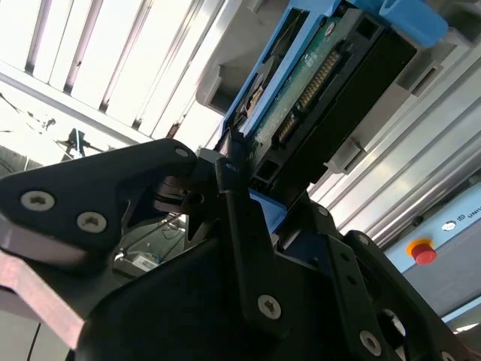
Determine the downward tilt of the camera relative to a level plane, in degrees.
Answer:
56 deg
